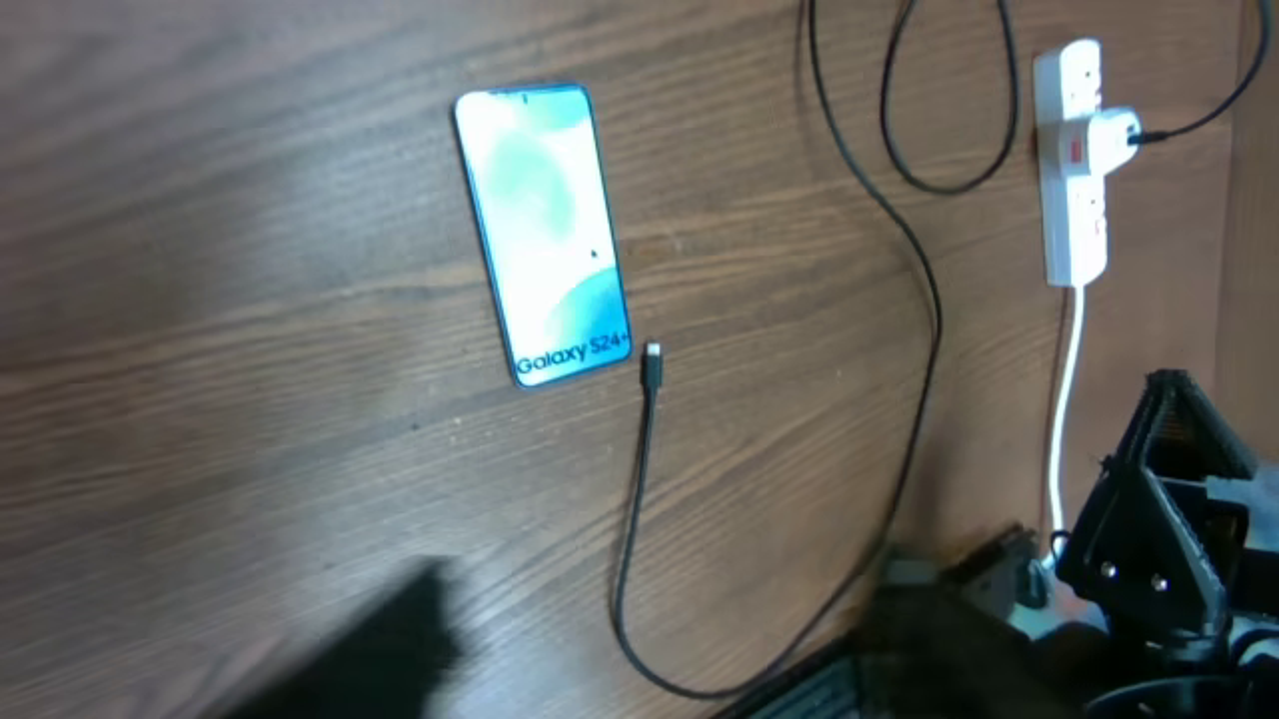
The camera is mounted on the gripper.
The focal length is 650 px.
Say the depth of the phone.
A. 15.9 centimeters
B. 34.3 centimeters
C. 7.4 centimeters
B. 34.3 centimeters
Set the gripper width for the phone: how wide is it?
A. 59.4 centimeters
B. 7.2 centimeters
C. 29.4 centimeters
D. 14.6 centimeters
B. 7.2 centimeters
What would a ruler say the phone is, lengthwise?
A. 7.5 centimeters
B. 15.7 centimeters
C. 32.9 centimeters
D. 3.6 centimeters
B. 15.7 centimeters
